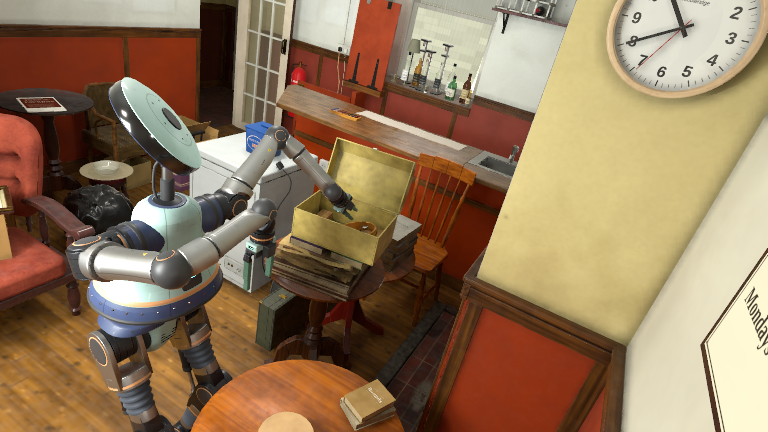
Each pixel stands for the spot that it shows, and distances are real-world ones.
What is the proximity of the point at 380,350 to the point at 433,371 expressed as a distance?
1.120ft

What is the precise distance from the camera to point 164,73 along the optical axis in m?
4.275

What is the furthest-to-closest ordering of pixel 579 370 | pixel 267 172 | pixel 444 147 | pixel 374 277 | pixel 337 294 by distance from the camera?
pixel 444 147, pixel 267 172, pixel 374 277, pixel 337 294, pixel 579 370

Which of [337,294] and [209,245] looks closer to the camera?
[209,245]

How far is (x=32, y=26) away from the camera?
3198mm

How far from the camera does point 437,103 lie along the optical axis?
448.0 centimetres

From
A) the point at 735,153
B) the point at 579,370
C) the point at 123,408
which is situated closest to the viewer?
the point at 735,153

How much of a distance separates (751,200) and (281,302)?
2.131 meters

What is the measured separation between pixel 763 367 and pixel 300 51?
511.5 cm

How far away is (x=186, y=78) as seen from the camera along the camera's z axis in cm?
450.9

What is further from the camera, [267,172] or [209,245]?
[267,172]

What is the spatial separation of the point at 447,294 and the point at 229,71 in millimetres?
5298

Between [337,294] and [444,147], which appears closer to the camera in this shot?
[337,294]

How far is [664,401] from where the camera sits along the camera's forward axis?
86.2 cm

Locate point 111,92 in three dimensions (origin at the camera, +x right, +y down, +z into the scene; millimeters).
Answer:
(-659, -299, 1104)

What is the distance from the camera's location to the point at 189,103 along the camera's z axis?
4.657 m

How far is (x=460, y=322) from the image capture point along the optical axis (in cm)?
155.5

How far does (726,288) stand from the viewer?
0.807 meters

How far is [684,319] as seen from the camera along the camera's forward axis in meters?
0.949

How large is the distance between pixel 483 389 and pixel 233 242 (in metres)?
1.021

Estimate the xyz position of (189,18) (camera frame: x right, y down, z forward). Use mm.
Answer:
(-1829, -1857, 4291)

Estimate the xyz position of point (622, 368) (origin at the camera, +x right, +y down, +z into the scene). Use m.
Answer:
(0.637, 0.407, 1.219)

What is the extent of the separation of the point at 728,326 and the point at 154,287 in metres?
1.336
